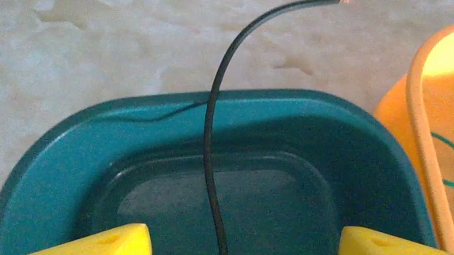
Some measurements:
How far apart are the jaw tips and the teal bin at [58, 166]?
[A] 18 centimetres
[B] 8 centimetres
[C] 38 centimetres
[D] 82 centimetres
B
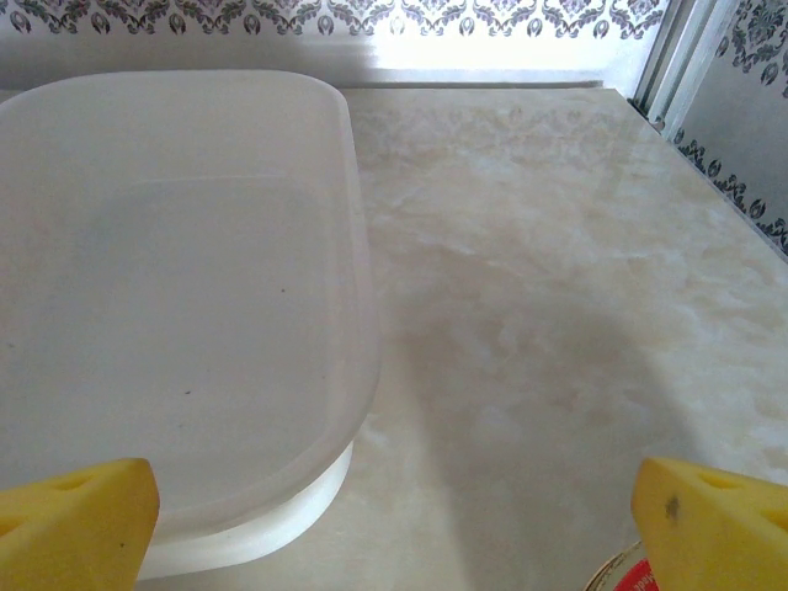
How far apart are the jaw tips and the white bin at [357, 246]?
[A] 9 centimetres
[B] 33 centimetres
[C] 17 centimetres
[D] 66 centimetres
A
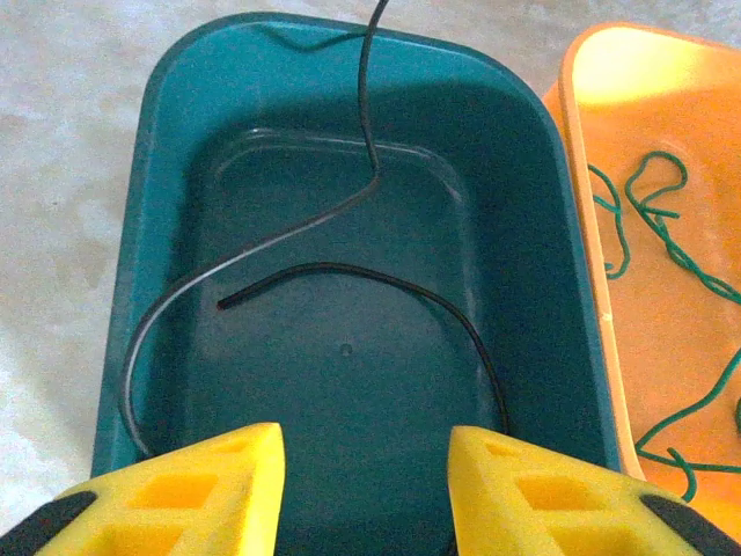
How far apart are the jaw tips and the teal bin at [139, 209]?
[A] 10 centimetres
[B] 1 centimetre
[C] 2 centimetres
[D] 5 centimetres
A
